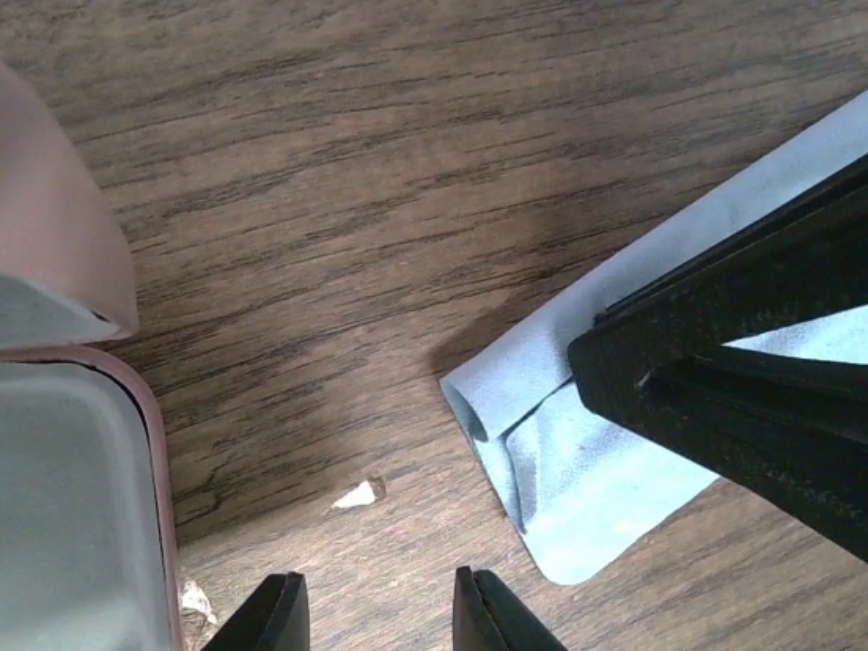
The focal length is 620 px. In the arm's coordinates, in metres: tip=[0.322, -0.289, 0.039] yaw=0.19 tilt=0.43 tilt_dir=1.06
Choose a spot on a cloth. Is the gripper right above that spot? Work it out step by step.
Cloth: pixel (584, 486)
Spot straight below the gripper: (339, 538)
Error right in the picture ≈ 0.052 m
Error up in the picture ≈ 0.008 m
Picture right, in the arm's axes = (cos(yaw), sin(yaw)) = (cos(0.19), sin(0.19)) = (0.982, 0.189)
Picture up, in the arm's axes = (-sin(yaw), cos(yaw)) = (-0.189, 0.982)
Move = error right * picture right + error up * picture up = 0.052 * (0.982, 0.189) + 0.008 * (-0.189, 0.982) = (0.050, 0.018) m
New position = tip + move = (0.322, -0.289) + (0.050, 0.018) = (0.372, -0.271) m
Length of the move = sqrt(0.050^2 + 0.018^2) = 0.053 m
Lined up (within 0.02 m)? 0.053 >= 0.02, so no
